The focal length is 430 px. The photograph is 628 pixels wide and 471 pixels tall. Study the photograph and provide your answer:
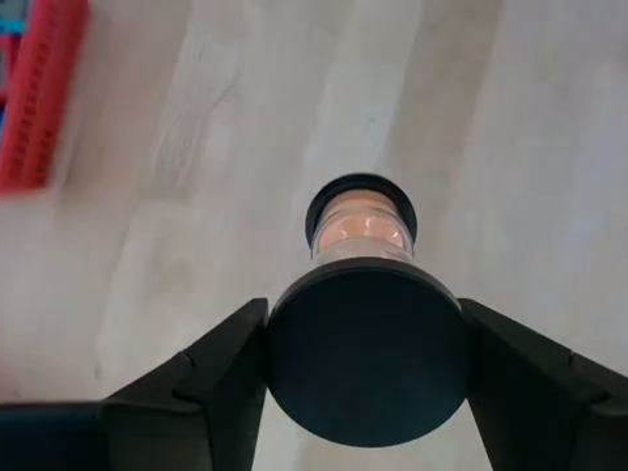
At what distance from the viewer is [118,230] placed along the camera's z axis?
25.5 cm

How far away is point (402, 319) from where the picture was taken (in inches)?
3.45

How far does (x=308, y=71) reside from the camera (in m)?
0.26

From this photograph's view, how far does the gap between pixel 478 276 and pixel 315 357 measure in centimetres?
18.7

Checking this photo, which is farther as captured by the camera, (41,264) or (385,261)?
(41,264)

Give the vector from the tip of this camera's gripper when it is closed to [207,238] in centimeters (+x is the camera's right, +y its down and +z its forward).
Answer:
(-7.6, -1.8, 14.5)

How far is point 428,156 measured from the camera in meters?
0.25

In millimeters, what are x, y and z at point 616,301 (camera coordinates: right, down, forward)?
(182, 40, 249)

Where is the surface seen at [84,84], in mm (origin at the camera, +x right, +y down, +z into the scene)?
(-139, -92, 259)

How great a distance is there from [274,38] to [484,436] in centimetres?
24.3

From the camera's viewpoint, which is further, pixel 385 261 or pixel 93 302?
pixel 93 302

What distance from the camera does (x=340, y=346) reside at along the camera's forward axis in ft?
0.29

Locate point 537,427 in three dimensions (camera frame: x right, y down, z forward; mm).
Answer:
(37, 32, 69)

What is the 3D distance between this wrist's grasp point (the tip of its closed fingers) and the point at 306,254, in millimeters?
145

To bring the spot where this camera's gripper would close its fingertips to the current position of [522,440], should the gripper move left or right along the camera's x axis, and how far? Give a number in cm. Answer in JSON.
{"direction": "right", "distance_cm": 2.5}

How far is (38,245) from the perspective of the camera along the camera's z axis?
0.26m

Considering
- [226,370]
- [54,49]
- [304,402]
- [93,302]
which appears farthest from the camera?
[93,302]

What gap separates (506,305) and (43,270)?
279 mm

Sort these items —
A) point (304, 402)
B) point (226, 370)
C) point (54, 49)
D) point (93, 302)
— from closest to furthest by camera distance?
point (226, 370)
point (304, 402)
point (54, 49)
point (93, 302)

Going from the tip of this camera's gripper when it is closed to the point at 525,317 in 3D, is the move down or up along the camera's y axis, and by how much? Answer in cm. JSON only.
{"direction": "down", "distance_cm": 2.9}

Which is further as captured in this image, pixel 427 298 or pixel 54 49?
pixel 54 49

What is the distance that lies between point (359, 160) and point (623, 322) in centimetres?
18.6

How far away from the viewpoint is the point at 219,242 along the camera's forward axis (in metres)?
0.25

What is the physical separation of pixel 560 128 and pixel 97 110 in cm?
28.1

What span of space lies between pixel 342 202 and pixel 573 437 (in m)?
0.09

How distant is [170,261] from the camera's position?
0.25m

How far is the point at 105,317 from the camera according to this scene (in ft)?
0.83
